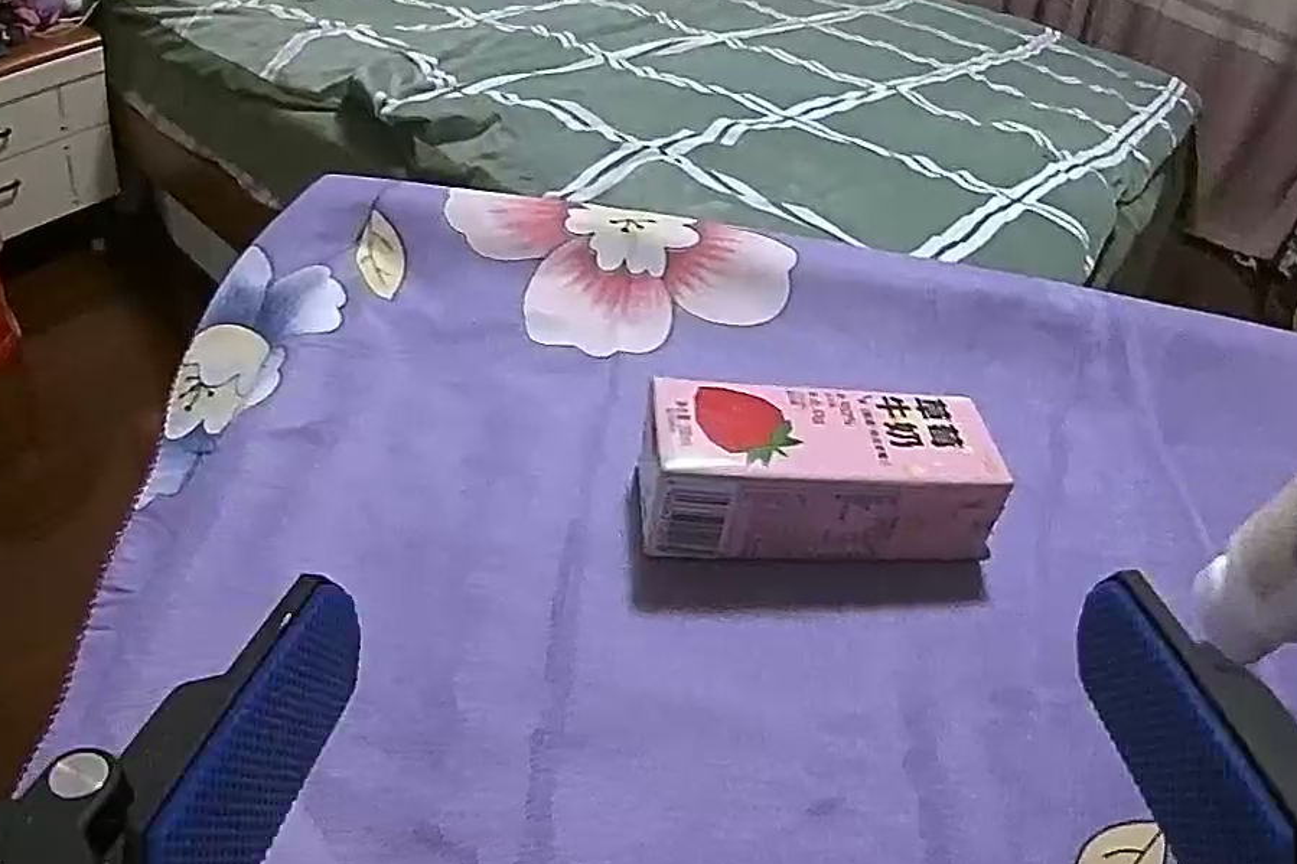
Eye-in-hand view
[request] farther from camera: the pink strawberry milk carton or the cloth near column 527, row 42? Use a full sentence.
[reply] When the pink strawberry milk carton and the cloth near column 527, row 42 are compared by camera distance, the farther is the cloth.
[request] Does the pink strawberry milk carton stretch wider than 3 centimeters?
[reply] yes
